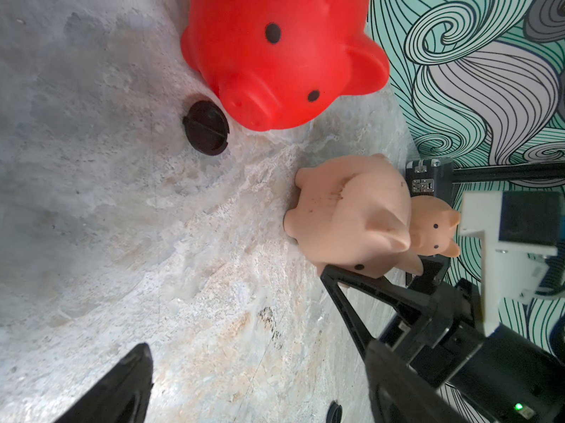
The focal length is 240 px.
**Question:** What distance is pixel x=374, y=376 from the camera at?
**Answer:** 9.2 cm

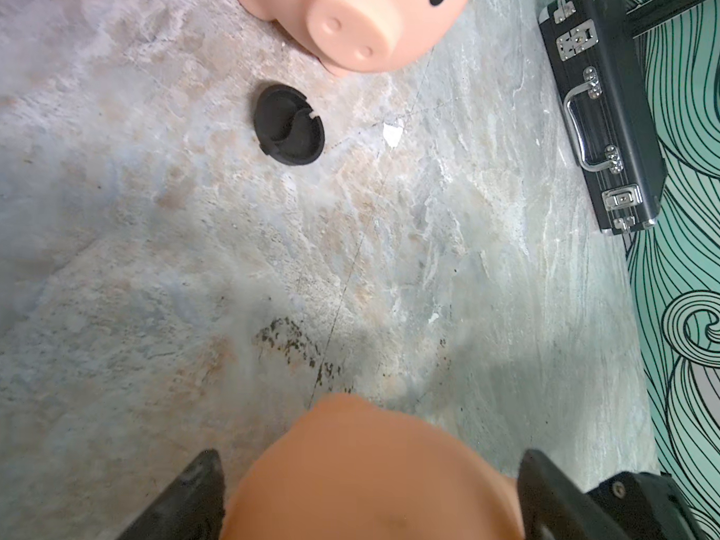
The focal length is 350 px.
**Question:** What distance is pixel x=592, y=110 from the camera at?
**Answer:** 43.1 cm

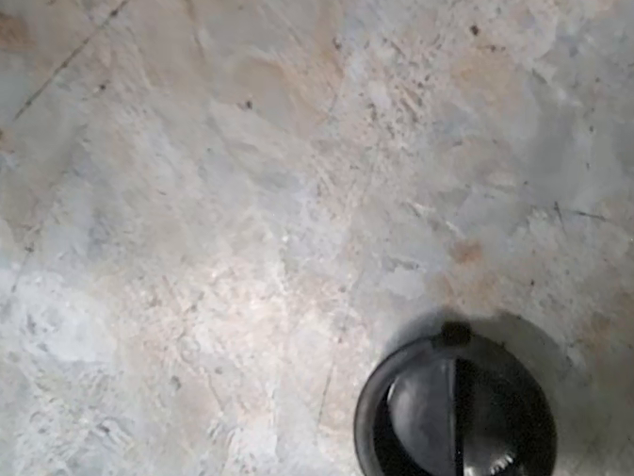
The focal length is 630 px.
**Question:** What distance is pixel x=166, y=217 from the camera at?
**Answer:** 12.7 cm

